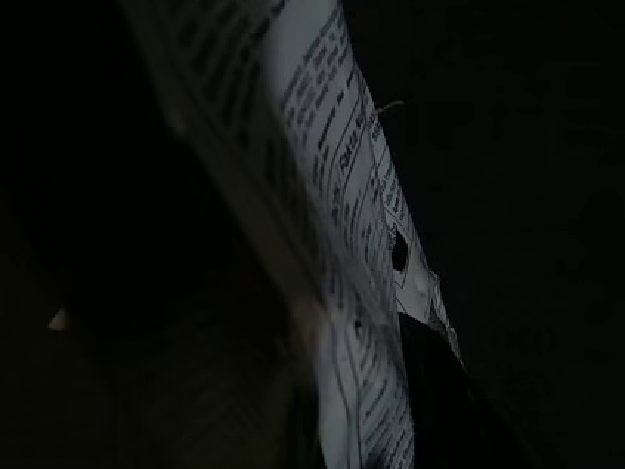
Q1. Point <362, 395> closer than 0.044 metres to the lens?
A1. No.

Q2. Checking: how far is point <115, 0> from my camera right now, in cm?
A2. 5.1 centimetres.

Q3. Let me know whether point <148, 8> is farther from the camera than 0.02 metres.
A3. Yes.

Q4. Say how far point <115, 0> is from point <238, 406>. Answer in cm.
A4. 4.2 centimetres.

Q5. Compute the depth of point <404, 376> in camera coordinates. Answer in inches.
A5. 2.9 inches.

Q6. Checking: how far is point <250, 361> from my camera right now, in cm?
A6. 6.4 centimetres.

